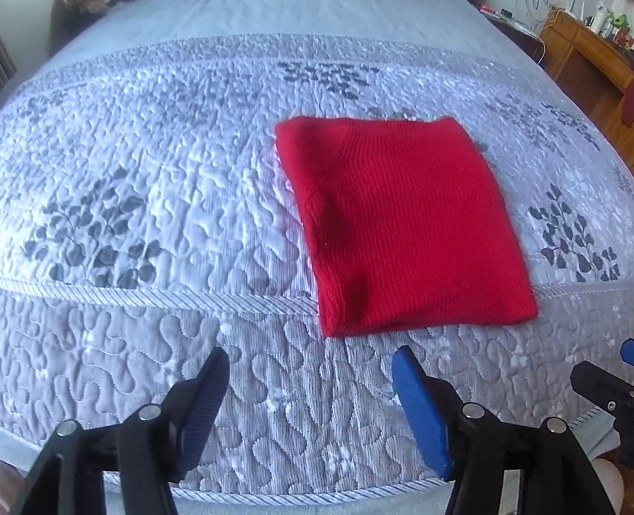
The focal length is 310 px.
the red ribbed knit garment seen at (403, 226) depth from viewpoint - 245 mm
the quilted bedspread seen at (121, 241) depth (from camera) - 255 mm
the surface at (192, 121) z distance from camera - 372 mm
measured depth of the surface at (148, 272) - 239 mm
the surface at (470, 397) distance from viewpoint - 206 mm
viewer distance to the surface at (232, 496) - 163 mm
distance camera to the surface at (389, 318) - 211 mm
